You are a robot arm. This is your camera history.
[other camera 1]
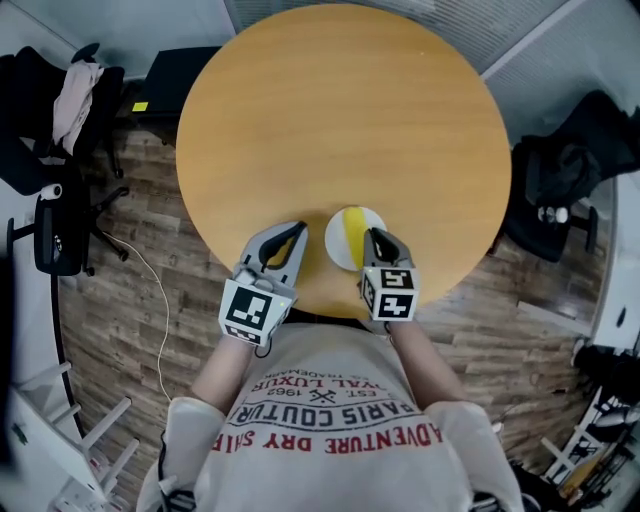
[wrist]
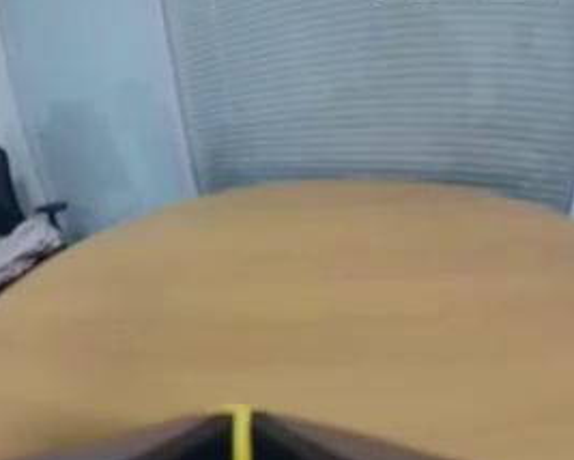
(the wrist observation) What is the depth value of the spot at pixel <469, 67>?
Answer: 64.9cm
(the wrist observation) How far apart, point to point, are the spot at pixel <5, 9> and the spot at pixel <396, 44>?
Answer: 177.4cm
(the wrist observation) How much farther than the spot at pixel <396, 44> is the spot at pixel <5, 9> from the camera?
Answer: 38.9cm
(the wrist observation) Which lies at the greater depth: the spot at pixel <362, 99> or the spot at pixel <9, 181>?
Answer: the spot at pixel <9, 181>
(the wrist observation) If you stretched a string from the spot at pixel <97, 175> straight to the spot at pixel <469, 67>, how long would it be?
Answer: 138.2cm
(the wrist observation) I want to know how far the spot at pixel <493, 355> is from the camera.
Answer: 25.0cm
